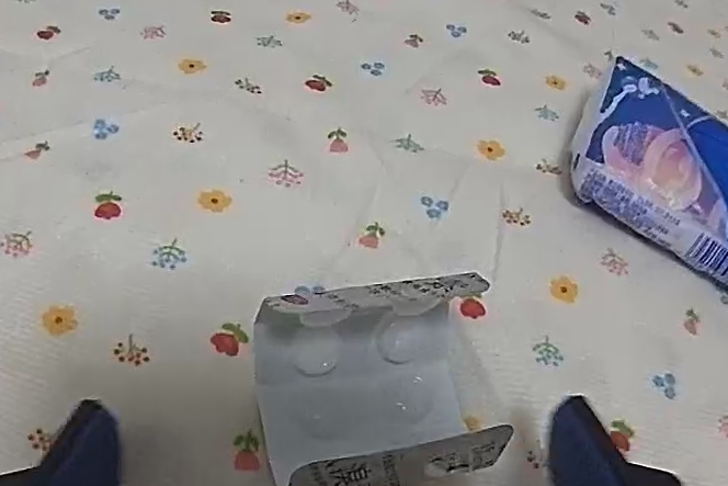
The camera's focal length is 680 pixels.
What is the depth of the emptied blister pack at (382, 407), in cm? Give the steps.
Physical span ≈ 3.8 cm
Edges: (363, 285), (395, 485)
Apparent span = √((395 - 363)² + (485 - 285)²) = 203 px
Distance = focal length · physical span / apparent span = 680 · 3.8 / 203 = 12.7 cm
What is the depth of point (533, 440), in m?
0.133
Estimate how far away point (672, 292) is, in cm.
16.5
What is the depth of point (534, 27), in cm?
23.5
